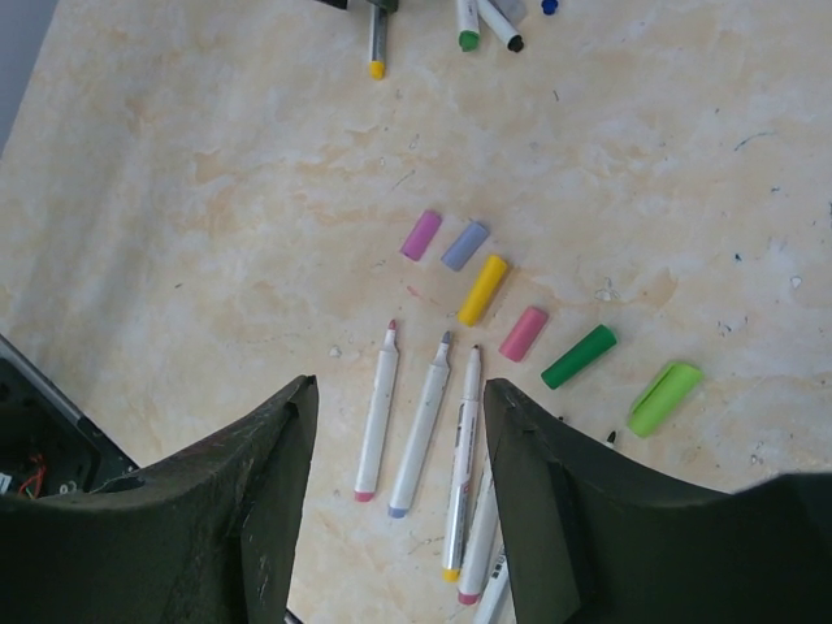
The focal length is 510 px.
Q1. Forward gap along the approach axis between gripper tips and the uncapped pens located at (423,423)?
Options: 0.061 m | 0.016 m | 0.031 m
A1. 0.061 m

